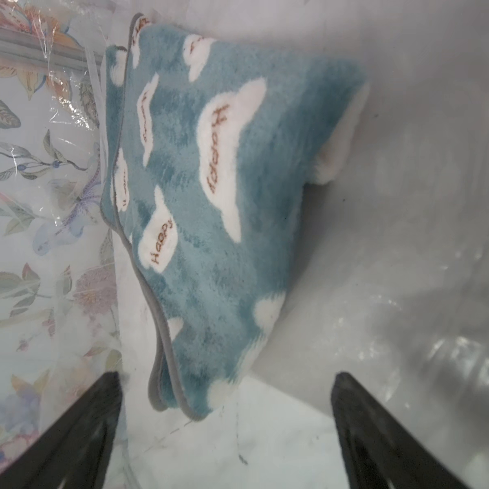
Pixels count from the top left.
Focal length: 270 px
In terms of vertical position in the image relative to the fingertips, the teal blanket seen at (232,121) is further up.
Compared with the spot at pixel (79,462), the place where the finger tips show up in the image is higher.
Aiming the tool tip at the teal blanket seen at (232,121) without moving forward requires 0 cm to the right and 8 cm up.
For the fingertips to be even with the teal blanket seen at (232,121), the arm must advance 7 cm.
